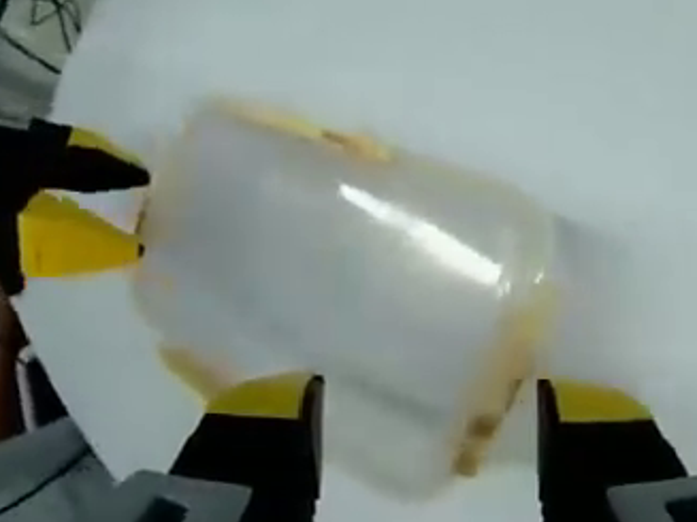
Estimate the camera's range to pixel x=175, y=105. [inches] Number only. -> 12.4
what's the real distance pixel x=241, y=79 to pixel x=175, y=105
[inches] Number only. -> 2.8
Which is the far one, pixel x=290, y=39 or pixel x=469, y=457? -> pixel x=290, y=39
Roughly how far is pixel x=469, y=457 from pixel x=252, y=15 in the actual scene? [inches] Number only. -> 11.9
